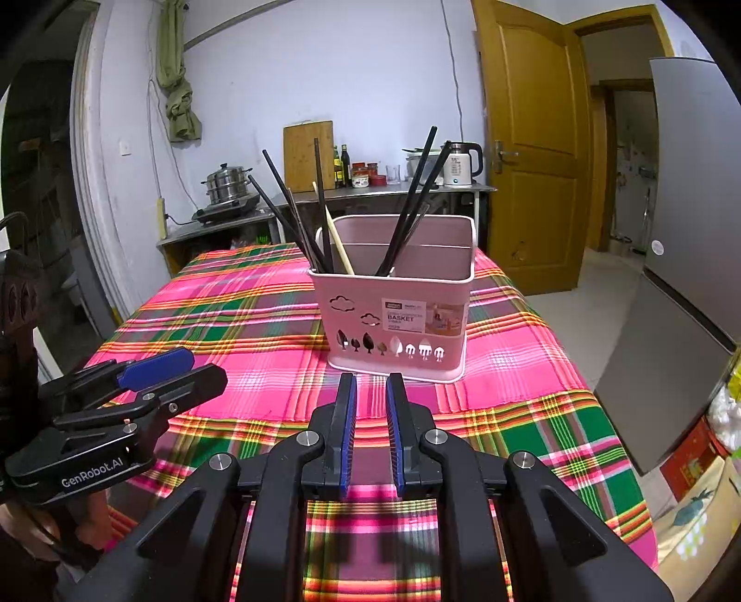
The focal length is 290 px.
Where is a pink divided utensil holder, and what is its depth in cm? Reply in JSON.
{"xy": [402, 322], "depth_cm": 25.0}
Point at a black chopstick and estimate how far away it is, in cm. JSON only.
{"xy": [323, 203], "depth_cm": 26.8}
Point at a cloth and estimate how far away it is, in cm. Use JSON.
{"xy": [245, 310], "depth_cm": 42.5}
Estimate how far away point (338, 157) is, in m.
1.53
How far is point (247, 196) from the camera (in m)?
1.37
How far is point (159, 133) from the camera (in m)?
1.08
